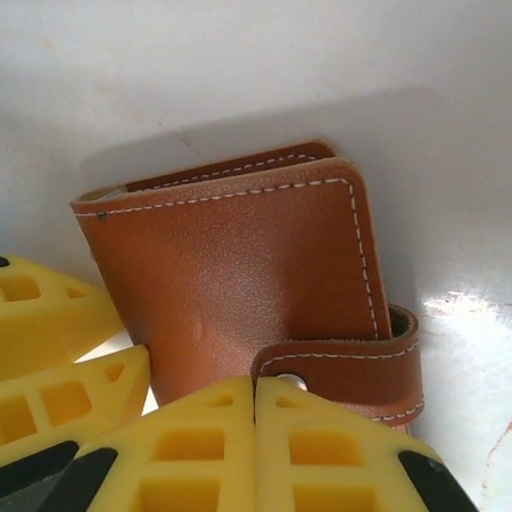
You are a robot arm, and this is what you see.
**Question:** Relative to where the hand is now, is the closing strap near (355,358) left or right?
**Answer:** right

